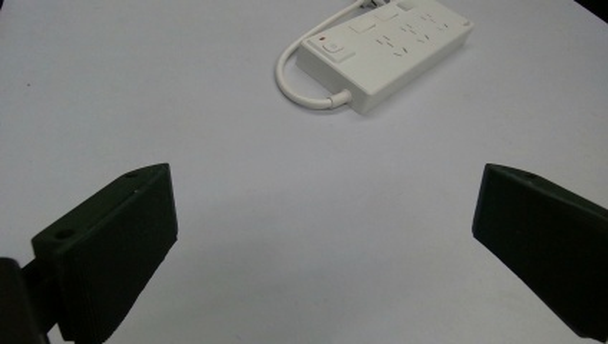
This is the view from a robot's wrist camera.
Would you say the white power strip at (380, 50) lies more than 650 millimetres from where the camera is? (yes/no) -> no
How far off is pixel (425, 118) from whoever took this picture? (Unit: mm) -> 294 millimetres
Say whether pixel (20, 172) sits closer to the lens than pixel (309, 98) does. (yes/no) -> yes
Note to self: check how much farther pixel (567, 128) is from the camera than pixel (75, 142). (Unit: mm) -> 112 millimetres
